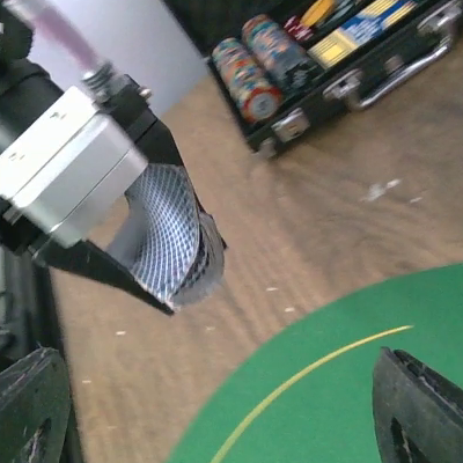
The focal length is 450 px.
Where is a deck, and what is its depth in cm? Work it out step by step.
Position in the image: (168, 235)
Edges: (130, 276), (201, 206)
Apparent size = sqrt((201 - 130)^2 + (276 - 206)^2) = 100 px
True size: about 4.9 cm
Depth = focal length * true size / apparent size = 450 * 4.9 / 100 = 22.1 cm
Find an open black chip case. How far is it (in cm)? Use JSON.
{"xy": [367, 23], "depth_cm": 43.3}
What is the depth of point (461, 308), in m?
0.28
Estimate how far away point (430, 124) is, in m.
0.37
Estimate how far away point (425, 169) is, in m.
0.35
